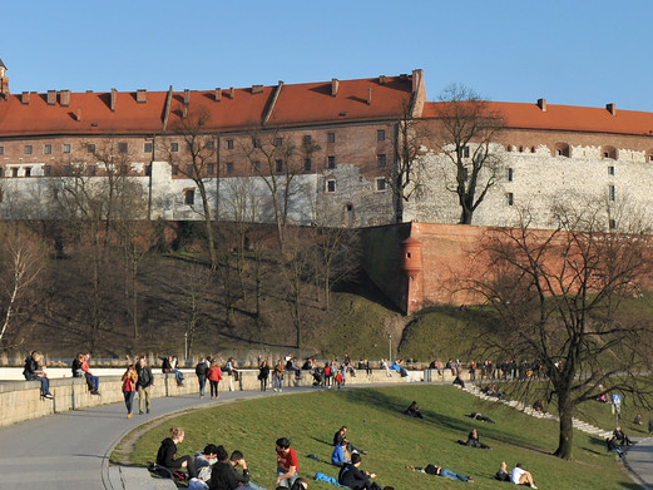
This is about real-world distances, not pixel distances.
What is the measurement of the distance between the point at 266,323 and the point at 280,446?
57100 mm

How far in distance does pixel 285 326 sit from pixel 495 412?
27038 mm

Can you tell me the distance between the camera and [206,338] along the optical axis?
77623mm

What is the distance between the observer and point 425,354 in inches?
3020

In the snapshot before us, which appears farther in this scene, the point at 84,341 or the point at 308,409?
the point at 84,341

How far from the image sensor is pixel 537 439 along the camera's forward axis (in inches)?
1950

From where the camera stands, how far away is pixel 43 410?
2955cm

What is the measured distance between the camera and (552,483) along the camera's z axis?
3620cm

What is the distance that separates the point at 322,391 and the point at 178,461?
28.1 metres

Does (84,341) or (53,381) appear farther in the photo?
(84,341)

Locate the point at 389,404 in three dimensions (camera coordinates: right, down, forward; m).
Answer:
(2.36, 6.09, 49.50)

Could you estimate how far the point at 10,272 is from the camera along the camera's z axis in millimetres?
75015

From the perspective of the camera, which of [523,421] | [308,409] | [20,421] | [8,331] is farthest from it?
[8,331]

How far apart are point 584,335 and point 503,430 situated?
19.6 feet

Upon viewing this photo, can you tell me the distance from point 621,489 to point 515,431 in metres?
11.6

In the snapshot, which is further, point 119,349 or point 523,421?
point 119,349

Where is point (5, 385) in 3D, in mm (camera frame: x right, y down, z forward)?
(-6704, 2942, 26312)

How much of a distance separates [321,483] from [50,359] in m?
50.2

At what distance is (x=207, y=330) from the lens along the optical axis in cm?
7876

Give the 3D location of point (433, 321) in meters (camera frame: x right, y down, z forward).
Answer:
(6.52, 4.75, 80.69)

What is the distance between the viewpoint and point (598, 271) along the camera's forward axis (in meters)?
49.2

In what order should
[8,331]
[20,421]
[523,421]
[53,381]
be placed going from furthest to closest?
[8,331] → [523,421] → [53,381] → [20,421]

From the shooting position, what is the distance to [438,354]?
76487 millimetres
